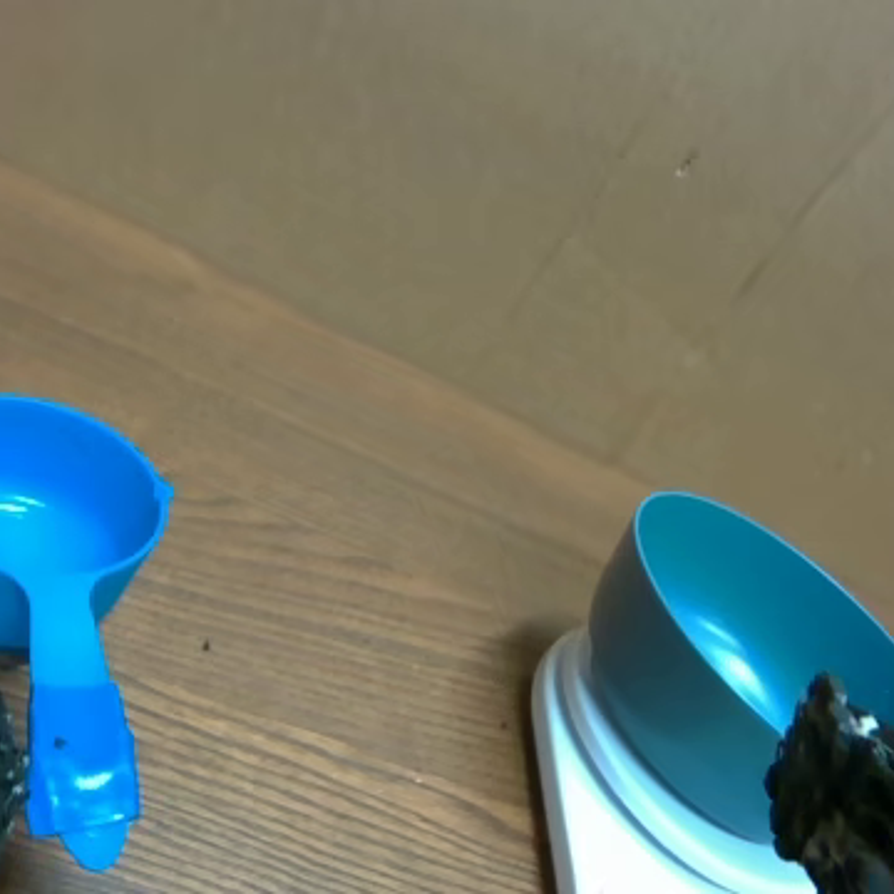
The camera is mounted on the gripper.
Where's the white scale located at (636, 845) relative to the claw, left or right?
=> From what I can see, right.
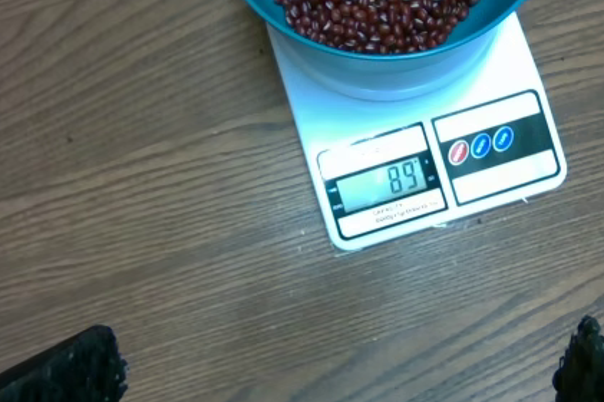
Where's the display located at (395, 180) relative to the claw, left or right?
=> From what I can see, right.
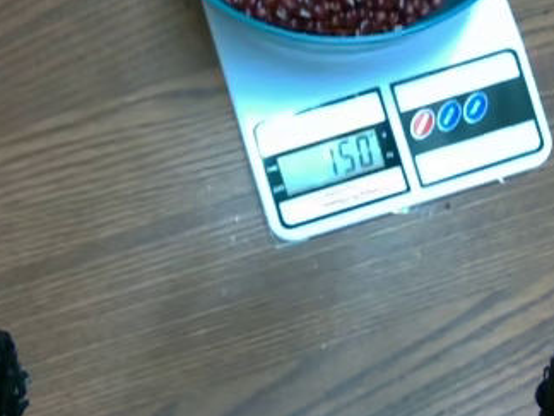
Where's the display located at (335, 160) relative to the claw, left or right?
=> From what I can see, right.
